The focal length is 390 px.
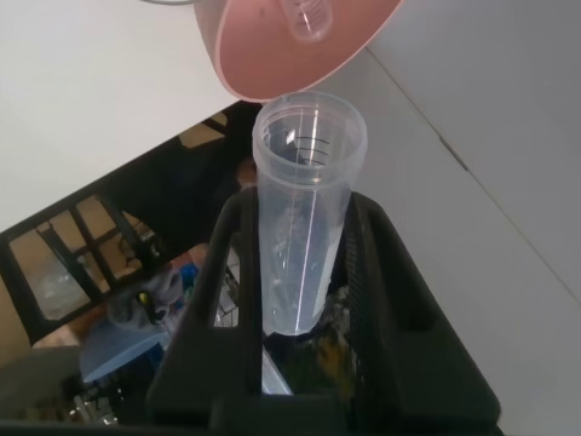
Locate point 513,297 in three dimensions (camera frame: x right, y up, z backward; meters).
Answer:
(0.239, -0.085, -0.433)

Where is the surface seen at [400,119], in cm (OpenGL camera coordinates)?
(12.4, 11.2, -45.5)

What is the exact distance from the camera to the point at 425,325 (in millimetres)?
84

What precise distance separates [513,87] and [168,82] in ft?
0.89

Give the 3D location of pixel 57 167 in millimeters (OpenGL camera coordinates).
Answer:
(-194, 42, -316)

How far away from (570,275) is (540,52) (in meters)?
0.21

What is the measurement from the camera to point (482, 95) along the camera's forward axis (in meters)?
0.35

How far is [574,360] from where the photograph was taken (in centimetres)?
40.6

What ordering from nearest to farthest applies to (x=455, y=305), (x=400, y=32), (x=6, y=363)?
1. (x=400, y=32)
2. (x=455, y=305)
3. (x=6, y=363)

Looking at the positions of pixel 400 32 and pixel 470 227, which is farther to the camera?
pixel 470 227

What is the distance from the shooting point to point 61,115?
27.0cm

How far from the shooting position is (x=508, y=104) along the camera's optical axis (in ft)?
1.08

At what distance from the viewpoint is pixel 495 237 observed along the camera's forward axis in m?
0.43

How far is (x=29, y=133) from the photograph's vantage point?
0.874ft

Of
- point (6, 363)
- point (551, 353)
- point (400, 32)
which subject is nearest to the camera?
point (400, 32)

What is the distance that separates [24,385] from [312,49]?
1.74m

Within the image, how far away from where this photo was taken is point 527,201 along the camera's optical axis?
370 millimetres

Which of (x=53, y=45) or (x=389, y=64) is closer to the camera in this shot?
(x=53, y=45)

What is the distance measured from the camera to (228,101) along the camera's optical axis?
1.269 ft

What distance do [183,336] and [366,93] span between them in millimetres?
454

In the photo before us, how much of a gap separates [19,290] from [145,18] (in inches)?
28.80

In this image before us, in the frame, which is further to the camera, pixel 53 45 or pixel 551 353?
pixel 551 353

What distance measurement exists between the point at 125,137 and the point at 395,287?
308 mm
